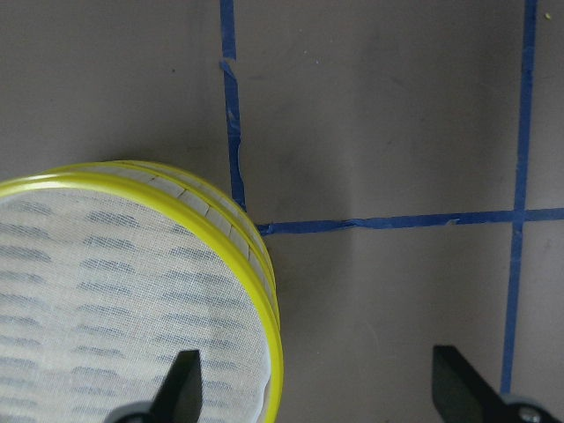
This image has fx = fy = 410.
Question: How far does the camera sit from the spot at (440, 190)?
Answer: The depth of the spot at (440, 190) is 34.0 cm.

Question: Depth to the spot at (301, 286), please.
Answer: The estimated depth of the spot at (301, 286) from the camera is 34.8 cm.

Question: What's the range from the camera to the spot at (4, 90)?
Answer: From the viewpoint of this photo, the spot at (4, 90) is 30.5 cm away.

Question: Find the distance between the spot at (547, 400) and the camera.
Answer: The spot at (547, 400) has a depth from the camera of 38.4 cm.

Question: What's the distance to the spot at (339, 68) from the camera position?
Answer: By my estimate, the spot at (339, 68) is 31.7 cm from the camera.

